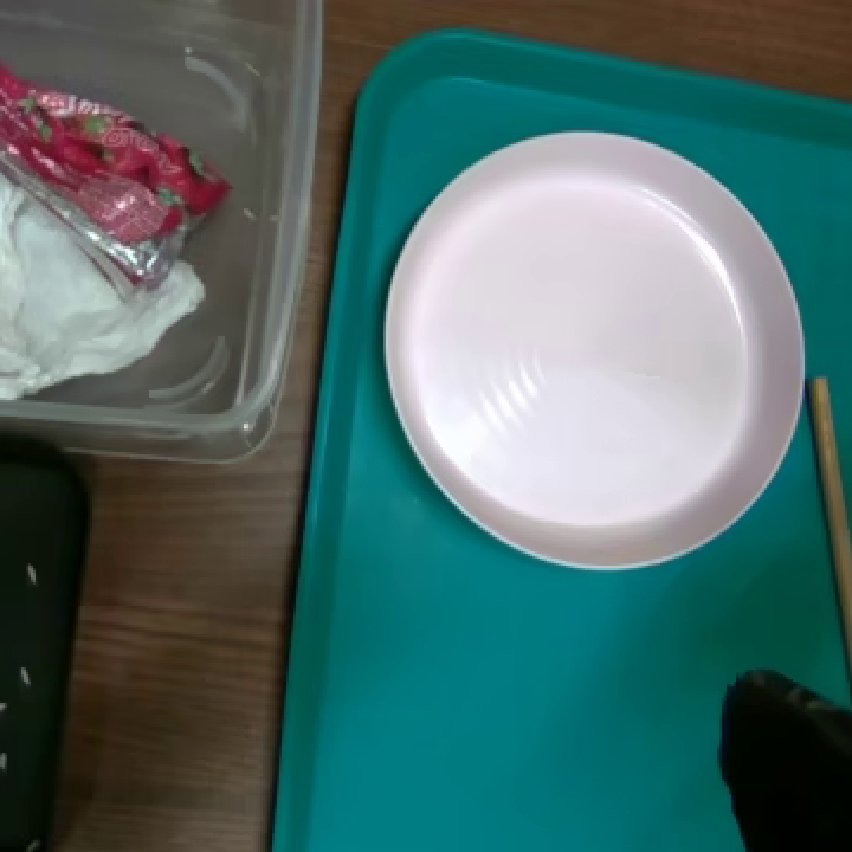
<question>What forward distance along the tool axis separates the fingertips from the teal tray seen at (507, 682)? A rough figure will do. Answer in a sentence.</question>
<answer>The gripper's remaining advance to be level with the teal tray is 7 inches.</answer>
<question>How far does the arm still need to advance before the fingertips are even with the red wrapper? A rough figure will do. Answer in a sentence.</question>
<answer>Moving straight along its axis, the tool tip reaches the level of the red wrapper after 9 inches.</answer>
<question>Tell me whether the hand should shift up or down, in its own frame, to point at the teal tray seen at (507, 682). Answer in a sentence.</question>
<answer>In gripper coordinates, the vertical direction toward the teal tray seen at (507, 682) is down.</answer>
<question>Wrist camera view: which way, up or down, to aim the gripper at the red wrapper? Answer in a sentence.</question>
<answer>To point right at the red wrapper, the image-frame shift for the gripper is up.</answer>
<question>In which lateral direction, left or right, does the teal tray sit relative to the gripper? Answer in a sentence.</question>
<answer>To reach the teal tray, the hand has to go right.</answer>
